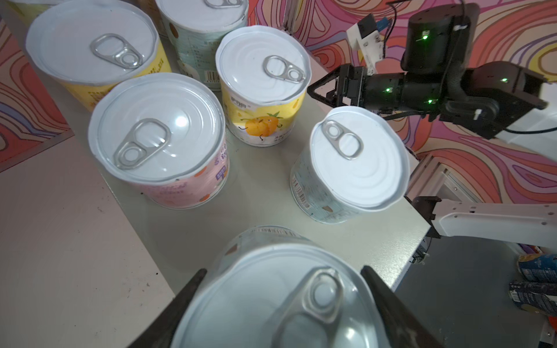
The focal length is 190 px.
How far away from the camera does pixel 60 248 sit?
420 mm

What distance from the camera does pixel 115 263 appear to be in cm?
42.7

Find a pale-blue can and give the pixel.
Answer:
(265, 304)

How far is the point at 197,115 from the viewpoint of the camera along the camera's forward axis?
0.128m

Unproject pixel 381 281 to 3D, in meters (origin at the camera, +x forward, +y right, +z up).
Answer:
(0.076, 0.039, -0.040)

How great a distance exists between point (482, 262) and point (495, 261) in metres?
0.047

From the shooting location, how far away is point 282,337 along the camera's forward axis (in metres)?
0.068

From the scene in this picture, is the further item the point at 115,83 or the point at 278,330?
the point at 115,83

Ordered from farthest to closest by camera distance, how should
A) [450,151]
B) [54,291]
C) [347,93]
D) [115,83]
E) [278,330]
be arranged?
[450,151]
[54,291]
[347,93]
[115,83]
[278,330]

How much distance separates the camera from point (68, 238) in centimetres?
42.9

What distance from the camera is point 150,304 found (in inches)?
16.29

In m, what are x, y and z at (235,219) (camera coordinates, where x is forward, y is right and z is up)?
(0.168, -0.038, -0.039)

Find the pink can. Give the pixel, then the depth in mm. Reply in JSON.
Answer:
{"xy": [159, 141], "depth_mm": 118}

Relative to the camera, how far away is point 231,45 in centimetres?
15.4

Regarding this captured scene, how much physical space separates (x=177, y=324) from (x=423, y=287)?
2.200 feet

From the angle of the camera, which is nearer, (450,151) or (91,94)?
(91,94)

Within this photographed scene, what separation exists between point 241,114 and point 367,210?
11.4 centimetres

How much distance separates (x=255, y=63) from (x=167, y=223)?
13.8cm

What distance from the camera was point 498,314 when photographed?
1.760 feet
